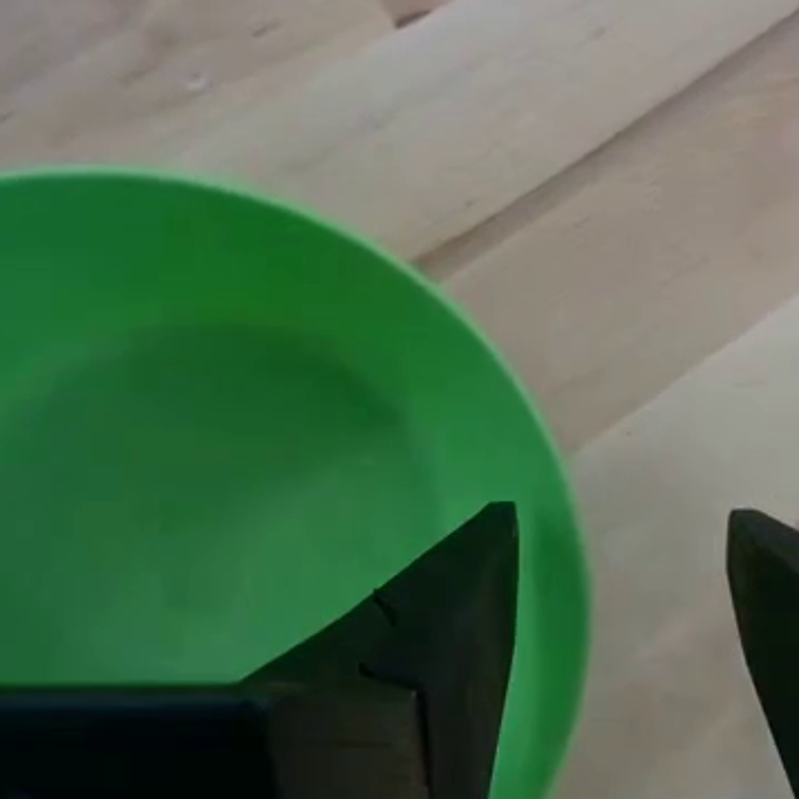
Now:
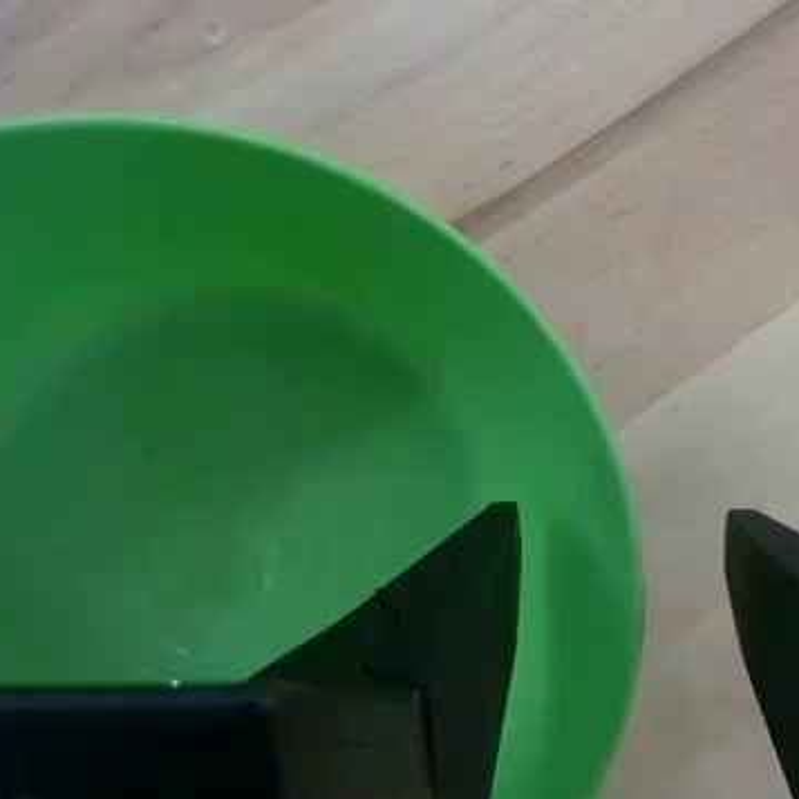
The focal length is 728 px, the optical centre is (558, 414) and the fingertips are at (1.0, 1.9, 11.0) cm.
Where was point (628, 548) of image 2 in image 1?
[582, 561]
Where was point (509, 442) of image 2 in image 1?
[467, 464]
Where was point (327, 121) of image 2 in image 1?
[299, 165]
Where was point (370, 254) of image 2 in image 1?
[340, 289]
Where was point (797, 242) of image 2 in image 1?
[747, 274]
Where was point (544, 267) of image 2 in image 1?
[506, 300]
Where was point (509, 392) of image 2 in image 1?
[470, 418]
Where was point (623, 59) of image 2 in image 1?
[582, 104]
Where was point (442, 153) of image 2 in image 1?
[406, 194]
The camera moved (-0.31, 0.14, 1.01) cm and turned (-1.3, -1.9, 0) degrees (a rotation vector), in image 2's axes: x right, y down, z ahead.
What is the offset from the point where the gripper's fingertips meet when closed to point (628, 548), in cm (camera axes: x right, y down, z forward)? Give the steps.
In image 1: (582, 561)
Lens distortion: small
Without the rotation = (582, 561) rotated by (1.3, 1.9, 0) degrees = (606, 544)
Disparity in x = 606 − 628 = -22 px
Pixels from centre = 606 − 558 = 48 px
Depth = (focal length × move right − pixels from centre × move ahead) / disparity = (728 × (-0.31) − 48 × 1.01) / (-22) = (-225.68 − 48.48) / (-22) = -274.16 / (-22) = 12.5 cm
Right of the camera = (x − centre x) × depth / focal length = (628 − 558) × 12.5 / 728 = 1.2 cm
Down from the camera = (y − centre y) × depth / focal length = (548 − 414) × 12.5 / 728 = 2.3 cm
Offset = (right, down, depth) − fingertips = (1.2, 2.3, 12.5) − (1.0, 1.9, 11.0) = (0.2, 0.4, 1.5) cm
Between the fingers? maybe
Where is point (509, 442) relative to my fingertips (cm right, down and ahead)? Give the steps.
In image 1: (467, 464)
Lens distortion: small, but there's too little parallax to triangulate reliably
Depth ≈ 13.9 cm
Right of the camera = (x − centre x) × depth / focal length = (509 − 558) × 13.9 / 728 = -0.9 cm
Down from the camera = (y − centre y) × depth / focal length = (442 − 414) × 13.9 / 728 = 0.5 cm
Offset = (right, down, depth) − fingertips = (-0.9, 0.5, 13.9) − (1.0, 1.9, 11.0) = (-1.9, -1.4, 2.9) cm
Between the fingers? no
